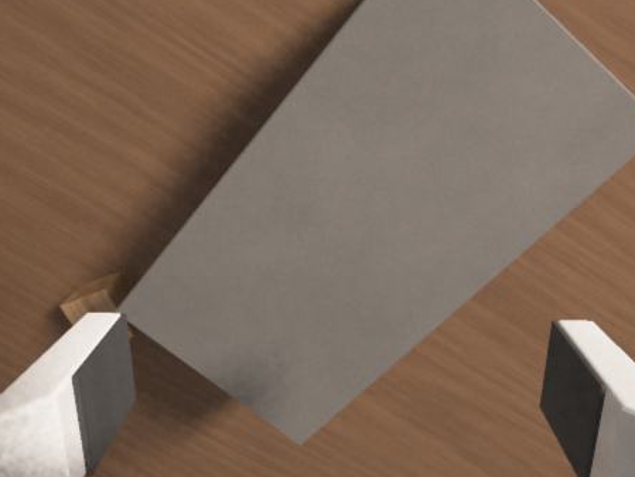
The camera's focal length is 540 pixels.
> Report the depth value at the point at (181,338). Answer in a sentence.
The distance from the camera to the point at (181,338) is 24.6 centimeters.
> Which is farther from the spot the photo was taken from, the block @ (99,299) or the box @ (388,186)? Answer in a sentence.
Of the block @ (99,299) and the box @ (388,186), the more remote from the camera is the block.
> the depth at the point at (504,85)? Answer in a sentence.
In camera coordinates, the point at (504,85) has a depth of 18.2 centimeters.
